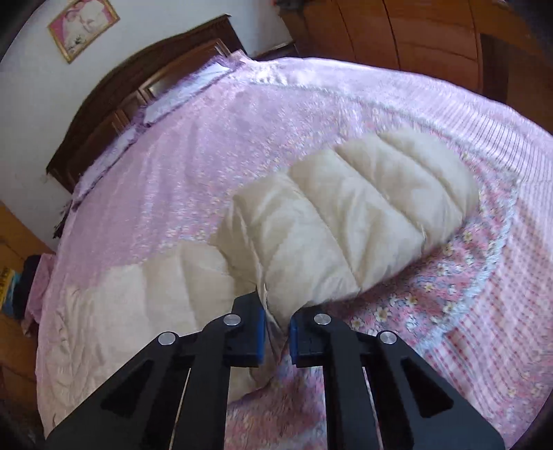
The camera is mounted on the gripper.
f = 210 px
Which would the camera see as farther away: the point at x=235, y=402 or the point at x=214, y=330?
point at x=235, y=402

camera to the point at x=116, y=155 distance pls
Give it in cm. Just the number.
102.5

Determine whether the point at x=188, y=301 is located at a distance greater than 17 centimetres from the camera.
no

Which object has the greater depth, the point at x=328, y=279 or the point at x=261, y=211?
point at x=261, y=211

the depth at the point at x=316, y=113, in cm? Just the number.
29.3

How far is the point at x=235, y=402 to the point at x=116, y=155, in cm? Just the number.
144.8

